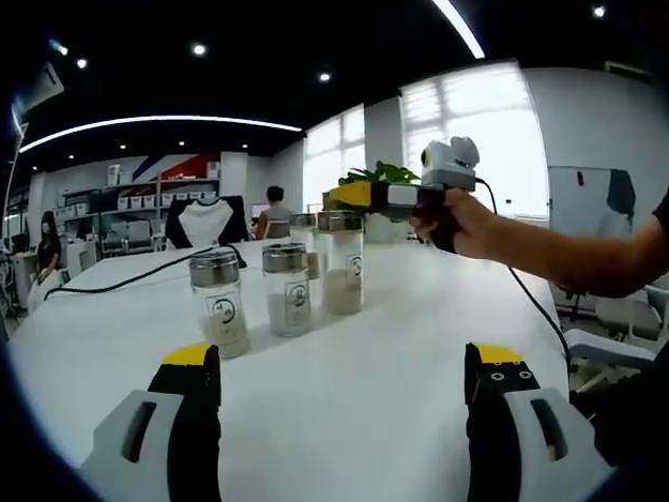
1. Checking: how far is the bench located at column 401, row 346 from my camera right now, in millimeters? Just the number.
184
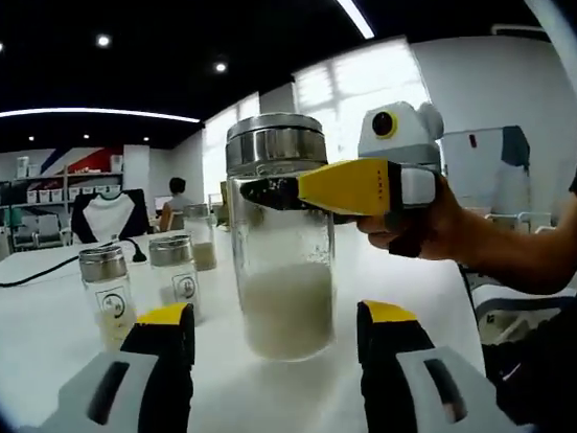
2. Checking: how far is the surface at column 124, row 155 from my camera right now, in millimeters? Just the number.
3771
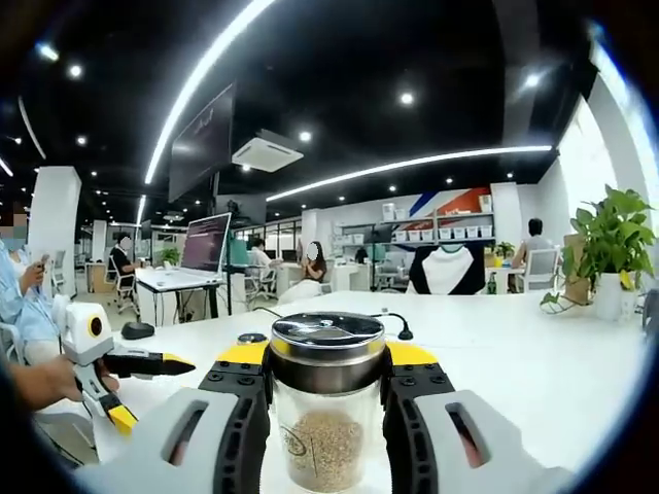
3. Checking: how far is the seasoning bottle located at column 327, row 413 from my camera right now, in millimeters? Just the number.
72
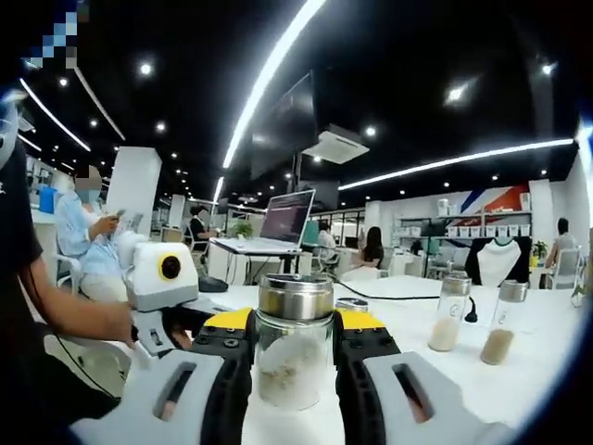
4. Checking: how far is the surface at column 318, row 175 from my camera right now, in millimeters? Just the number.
4948
